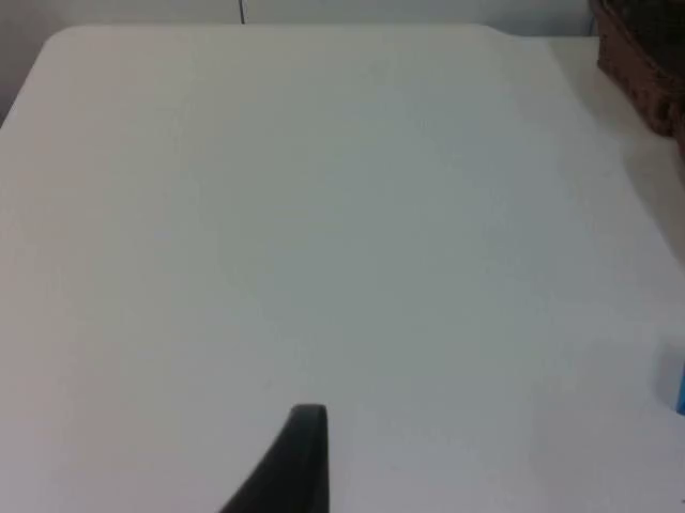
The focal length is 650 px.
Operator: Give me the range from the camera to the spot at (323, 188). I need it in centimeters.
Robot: 57.1 centimeters
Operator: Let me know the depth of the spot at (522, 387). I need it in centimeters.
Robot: 44.6 centimeters
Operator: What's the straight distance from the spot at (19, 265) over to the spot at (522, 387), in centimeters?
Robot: 38.5 centimeters
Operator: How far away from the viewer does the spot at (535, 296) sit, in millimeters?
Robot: 497 millimeters
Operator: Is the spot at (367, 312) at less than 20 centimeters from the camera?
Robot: nope
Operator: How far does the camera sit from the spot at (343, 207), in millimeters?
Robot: 555 millimeters
